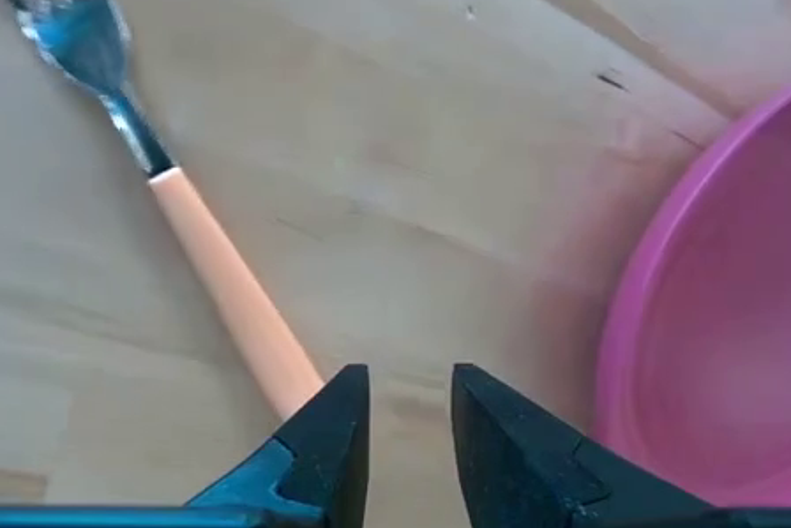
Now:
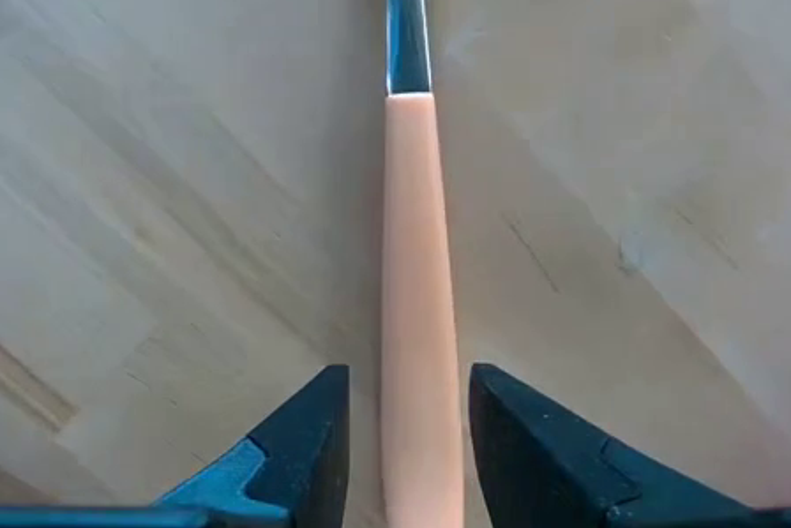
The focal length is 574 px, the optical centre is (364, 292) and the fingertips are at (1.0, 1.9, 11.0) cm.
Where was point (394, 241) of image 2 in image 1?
[202, 268]
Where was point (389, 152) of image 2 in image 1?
[168, 215]
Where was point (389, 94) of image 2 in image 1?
[148, 179]
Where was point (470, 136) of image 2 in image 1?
[216, 175]
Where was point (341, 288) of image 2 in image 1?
[186, 311]
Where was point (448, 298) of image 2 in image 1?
[256, 286]
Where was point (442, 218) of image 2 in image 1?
[225, 240]
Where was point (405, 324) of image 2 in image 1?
[236, 317]
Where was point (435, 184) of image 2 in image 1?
[209, 221]
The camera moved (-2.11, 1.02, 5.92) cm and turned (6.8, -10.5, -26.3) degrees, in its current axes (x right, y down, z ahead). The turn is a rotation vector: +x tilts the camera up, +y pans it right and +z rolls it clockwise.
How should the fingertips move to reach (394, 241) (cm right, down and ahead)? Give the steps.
Match in image 1: (202, 268)
Lens distortion: small
Without the rotation = (202, 268) rotated by (-6.8, 10.5, 26.3) degrees = (319, 290)
Parallax in x = 319 − 394 = -75 px
Pixels from centre = 319 − 364 = -45 px
Depth = (focal length × move right − pixels from centre × move ahead) / parallax = (574 × (-2.11) − (-45) × 5.92) / (-75) = (-1211.14 − (-266.4)) / (-75) = -944.74 / (-75) = 12.6 cm
Right of the camera = (x − centre x) × depth / focal length = (394 − 364) × 12.6 / 574 = 0.7 cm
Down from the camera = (y − centre y) × depth / focal length = (241 − 292) × 12.6 / 574 = -1.1 cm
From the fingertips = (right, down, depth) − fingertips = (0.7, -1.1, 12.6) − (1.0, 1.9, 11.0) = (-0.3, -3.0, 1.6) cm
If I closed now, would that point be between the fingertips? no
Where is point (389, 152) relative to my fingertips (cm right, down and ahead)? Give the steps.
Match in image 1: (168, 215)
Lens distortion: small
Without the rotation = (168, 215) rotated by (-6.8, 10.5, 26.3) degrees = (314, 232)
Parallax in y = 232 − 152 = 80 px
Pixels from centre = 232 − 292 = -60 px
Depth = (focal length × move down − pixels from centre × move ahead) / parallax = (574 × 1.02 − (-60) × 5.92) / 80 = (585.48 − (-355.2)) / 80 = 940.68 / 80 = 11.8 cm
Right of the camera = (x − centre x) × depth / focal length = (389 − 364) × 11.8 / 574 = 0.5 cm
Down from the camera = (y − centre y) × depth / focal length = (152 − 292) × 11.8 / 574 = -2.9 cm
From the fingertips = (right, down, depth) − fingertips = (0.5, -2.9, 11.8) − (1.0, 1.9, 11.0) = (-0.5, -4.8, 0.8) cm
If I closed now, would that point be between the fingertips? no
